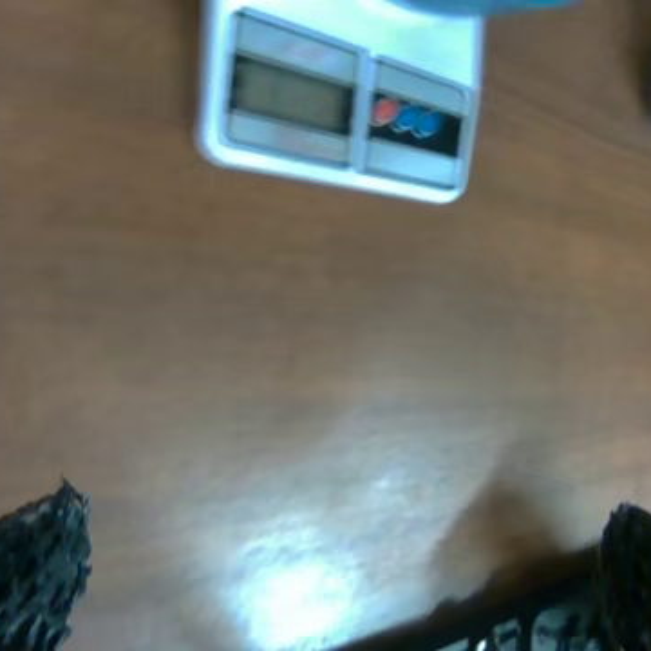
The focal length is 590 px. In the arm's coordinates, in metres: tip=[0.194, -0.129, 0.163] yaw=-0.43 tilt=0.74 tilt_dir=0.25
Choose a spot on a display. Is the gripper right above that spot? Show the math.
Display: pixel (277, 93)
Where the gripper would land: (98, 401)
Gap right in the image ≈ 0.069 m
Gap up in the image ≈ 0.135 m
Image right, in the arm's axes = (cos(yaw), sin(yaw)) = (cos(-0.43), sin(-0.43)) = (0.909, -0.417)
Image up, in the arm's axes = (-sin(yaw), cos(yaw)) = (0.417, 0.909)
Move = gap right · image right + gap up · image up = 0.069 · (0.909, -0.417) + 0.135 · (0.417, 0.909) = (0.119, 0.094) m
Goal = tip + move = (0.194, -0.129) + (0.119, 0.094) = (0.313, -0.035) m
Distance to move = √(0.119² + 0.094²) = 0.152 m
Lined up (within 0.02 m)? 0.152 ≥ 0.02, so no
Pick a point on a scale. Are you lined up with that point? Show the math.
Scale: pixel (342, 80)
Where the gripper would land: (98, 401)
Gap right in the image ≈ 0.103 m
Gap up in the image ≈ 0.148 m
Image right, in the arm's axes = (cos(yaw), sin(yaw)) = (cos(-0.43), sin(-0.43)) = (0.909, -0.417)
Image up, in the arm's axes = (-sin(yaw), cos(yaw)) = (0.417, 0.909)
Move = gap right · image right + gap up · image up = 0.103 · (0.909, -0.417) + 0.148 · (0.417, 0.909) = (0.155, 0.092) m
Goal = tip + move = (0.194, -0.129) + (0.155, 0.092) = (0.349, -0.037) m
Distance to move = √(0.155² + 0.092²) = 0.180 m
Lined up (within 0.02 m)? 0.180 ≥ 0.02, so no
